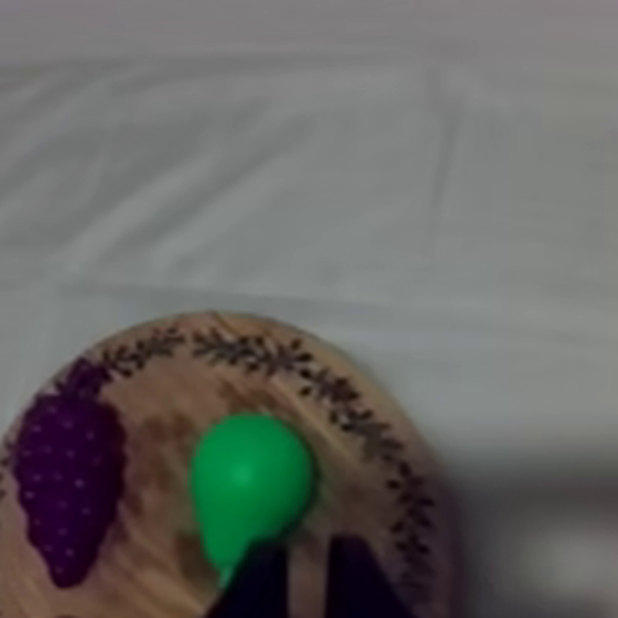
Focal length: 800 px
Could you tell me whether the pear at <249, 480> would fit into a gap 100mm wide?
Yes.
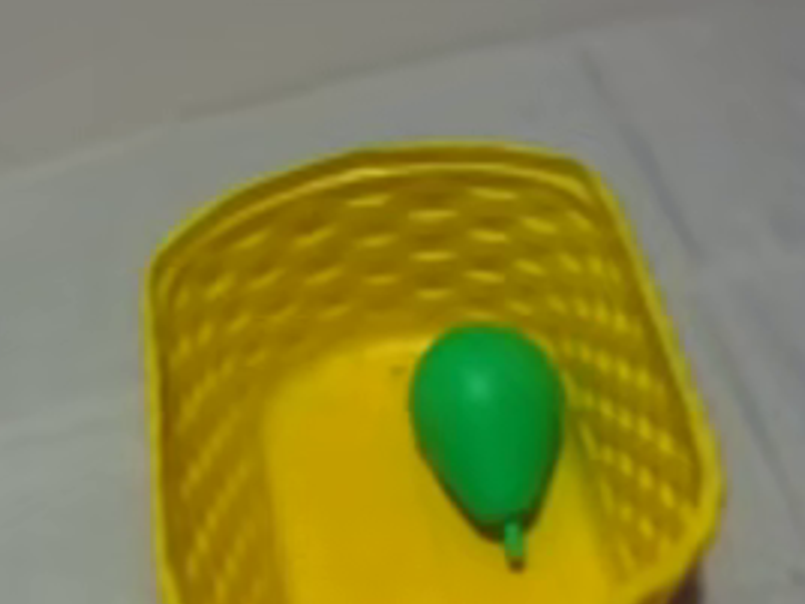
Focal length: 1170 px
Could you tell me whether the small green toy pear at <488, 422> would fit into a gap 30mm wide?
No.
